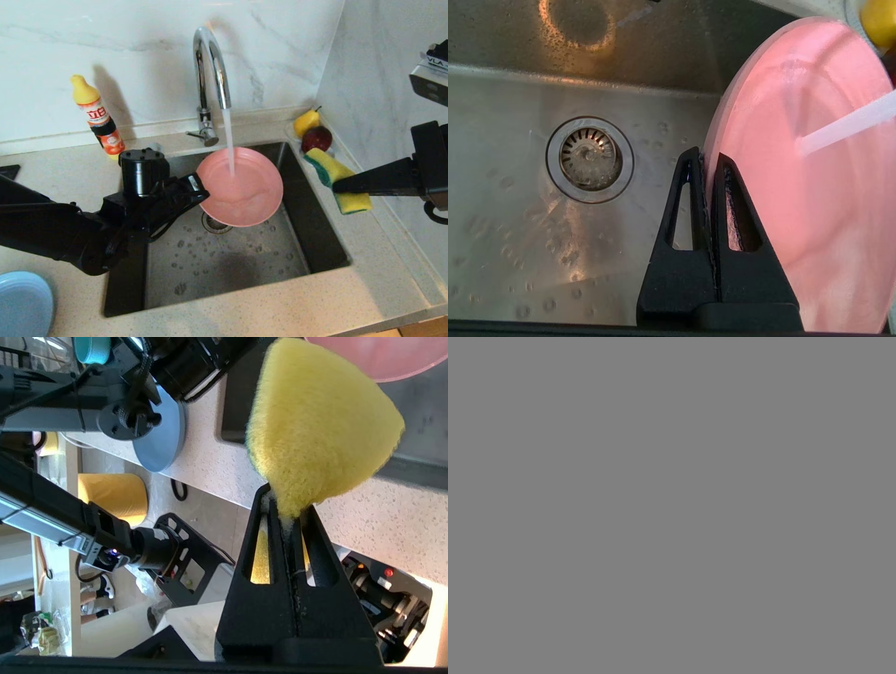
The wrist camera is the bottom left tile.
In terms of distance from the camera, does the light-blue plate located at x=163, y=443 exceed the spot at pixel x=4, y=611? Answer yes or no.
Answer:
No.
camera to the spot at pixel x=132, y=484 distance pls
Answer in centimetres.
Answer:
250.1 cm, roughly.
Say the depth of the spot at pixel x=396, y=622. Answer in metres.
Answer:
Close to 0.968 m.
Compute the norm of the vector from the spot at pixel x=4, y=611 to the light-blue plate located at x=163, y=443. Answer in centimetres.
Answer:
roughly 306.6 cm
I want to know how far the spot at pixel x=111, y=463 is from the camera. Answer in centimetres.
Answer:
Roughly 300.9 cm.
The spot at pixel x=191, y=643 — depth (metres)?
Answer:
It's roughly 0.315 m from the lens.
